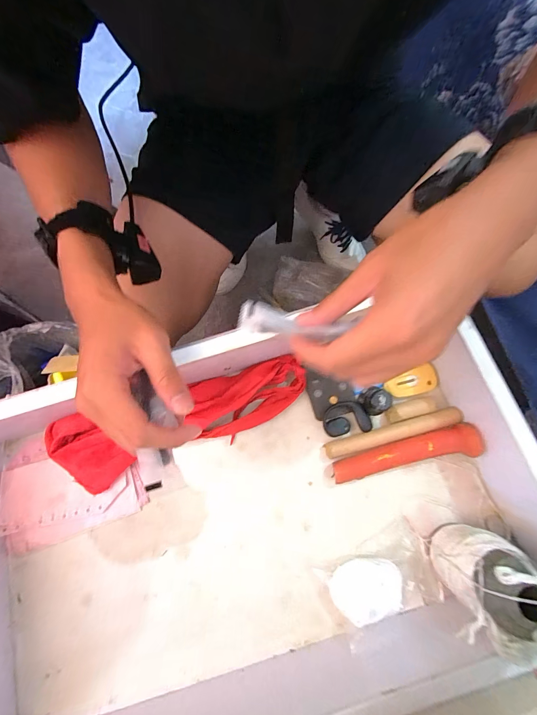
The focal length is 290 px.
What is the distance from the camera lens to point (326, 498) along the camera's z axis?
1.072ft

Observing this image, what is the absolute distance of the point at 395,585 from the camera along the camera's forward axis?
0.285 m

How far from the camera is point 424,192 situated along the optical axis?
0.776ft

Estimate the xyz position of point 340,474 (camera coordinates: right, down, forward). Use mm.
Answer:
(77, 124, 313)

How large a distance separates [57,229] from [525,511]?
1.615 ft

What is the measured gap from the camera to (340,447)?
0.323 metres

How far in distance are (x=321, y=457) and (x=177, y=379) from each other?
20.2 centimetres

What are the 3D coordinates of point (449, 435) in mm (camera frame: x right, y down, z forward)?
(190, 82, 307)

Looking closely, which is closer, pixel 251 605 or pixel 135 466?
pixel 251 605

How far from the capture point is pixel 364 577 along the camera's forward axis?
0.292 metres

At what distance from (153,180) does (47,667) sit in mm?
645

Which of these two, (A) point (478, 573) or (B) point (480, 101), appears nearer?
(A) point (478, 573)

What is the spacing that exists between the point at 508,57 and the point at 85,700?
3.017 ft

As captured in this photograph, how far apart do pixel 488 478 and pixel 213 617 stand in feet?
1.039

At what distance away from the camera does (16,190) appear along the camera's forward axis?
31.29 inches

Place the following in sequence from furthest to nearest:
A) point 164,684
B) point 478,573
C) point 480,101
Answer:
point 480,101, point 164,684, point 478,573

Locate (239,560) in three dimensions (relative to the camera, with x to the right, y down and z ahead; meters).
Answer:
(-0.030, 0.215, 0.311)

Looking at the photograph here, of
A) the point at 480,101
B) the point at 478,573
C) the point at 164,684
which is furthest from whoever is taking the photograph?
the point at 480,101

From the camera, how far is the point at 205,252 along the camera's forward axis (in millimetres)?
435

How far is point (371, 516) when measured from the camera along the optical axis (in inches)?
12.59

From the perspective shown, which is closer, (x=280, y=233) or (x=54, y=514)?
(x=54, y=514)

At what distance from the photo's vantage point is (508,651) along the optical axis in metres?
0.214

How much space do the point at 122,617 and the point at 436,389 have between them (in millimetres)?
414
